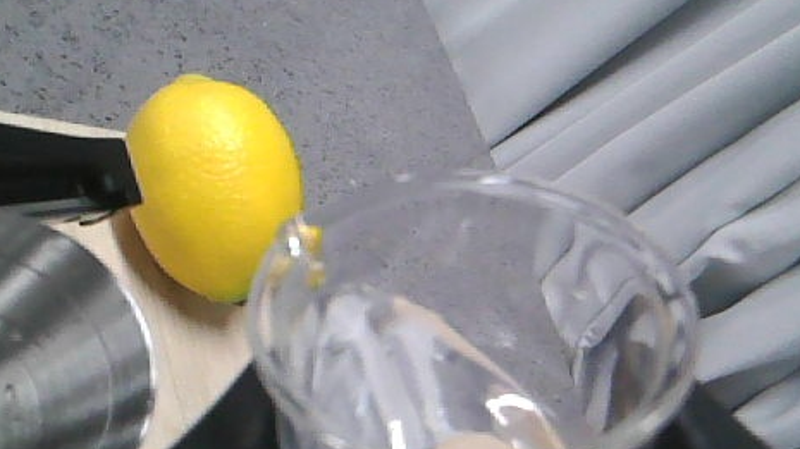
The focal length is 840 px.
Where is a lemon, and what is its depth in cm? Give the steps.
Location: (212, 152)
Opposite edges: (157, 258), (257, 98)
Apparent size = √((257 − 157)² + (258 − 98)²) = 189 px
Physical size ≈ 7.1 cm
Distance from the camera = focal length × physical size ÷ apparent size = 840 × 7.1 ÷ 189 = 31.6 cm
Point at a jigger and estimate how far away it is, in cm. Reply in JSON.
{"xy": [33, 351], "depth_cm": 13.7}
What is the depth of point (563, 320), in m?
0.114
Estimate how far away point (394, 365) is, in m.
0.114
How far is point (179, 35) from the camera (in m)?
0.446
